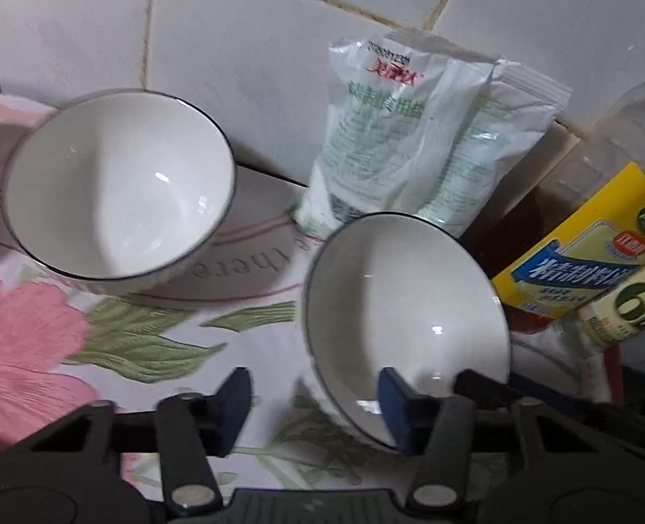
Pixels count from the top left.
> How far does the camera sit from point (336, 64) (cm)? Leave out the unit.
17.4
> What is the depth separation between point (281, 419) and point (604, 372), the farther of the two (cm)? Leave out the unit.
9.7
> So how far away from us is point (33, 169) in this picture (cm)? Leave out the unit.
17.2
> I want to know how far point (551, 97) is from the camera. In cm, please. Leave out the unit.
17.2
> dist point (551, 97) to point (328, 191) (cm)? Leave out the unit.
13.1
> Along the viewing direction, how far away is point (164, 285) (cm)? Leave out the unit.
21.6
